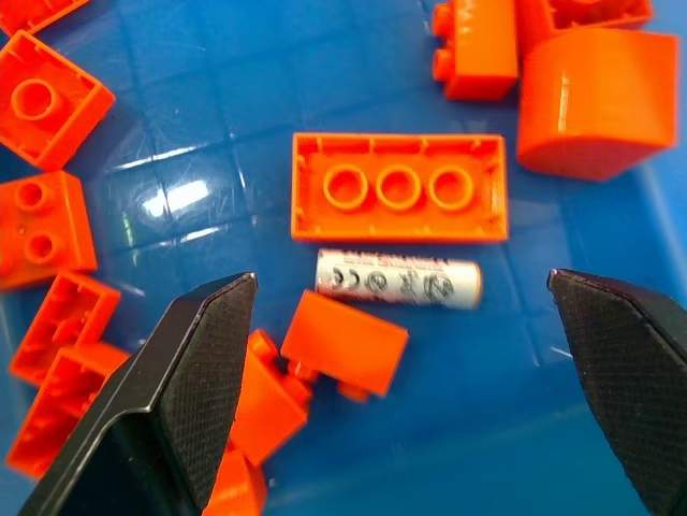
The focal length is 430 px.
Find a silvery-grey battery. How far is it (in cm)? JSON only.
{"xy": [397, 278], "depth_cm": 12.1}
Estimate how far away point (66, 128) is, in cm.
12.5
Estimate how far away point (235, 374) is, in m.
0.09
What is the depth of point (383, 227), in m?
0.12
